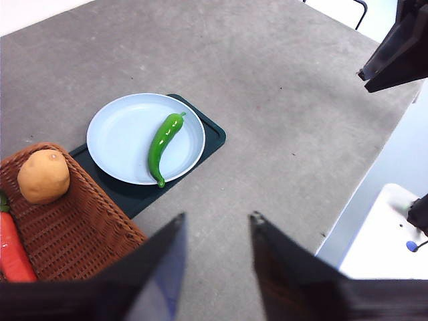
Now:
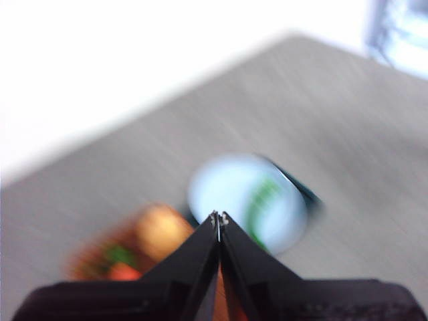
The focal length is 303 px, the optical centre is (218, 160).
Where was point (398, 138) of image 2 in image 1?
[303, 74]
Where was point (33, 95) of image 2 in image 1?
out of view
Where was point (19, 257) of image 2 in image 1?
out of view
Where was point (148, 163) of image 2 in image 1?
[31, 95]
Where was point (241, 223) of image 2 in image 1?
[145, 161]
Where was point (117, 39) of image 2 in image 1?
out of view
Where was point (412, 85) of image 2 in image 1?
[319, 23]
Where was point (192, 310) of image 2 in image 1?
on the gripper
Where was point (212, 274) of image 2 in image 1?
on the gripper
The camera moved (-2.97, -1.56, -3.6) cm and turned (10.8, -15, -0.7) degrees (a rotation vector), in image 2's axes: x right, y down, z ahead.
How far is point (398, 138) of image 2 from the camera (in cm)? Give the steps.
Same point in image 1: (303, 74)
Lens distortion: small
With the camera's turn undone = (303, 74) rotated by (-10.8, 15, 0.7) degrees = (393, 129)
Parallax in y = 129 − 138 = -9 px, too small to triangulate
Estimated depth ≈ 71.4 cm
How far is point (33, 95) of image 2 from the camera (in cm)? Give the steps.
Same point in image 1: out of view, so can't triangulate
Estimated depth ≈ 63.8 cm
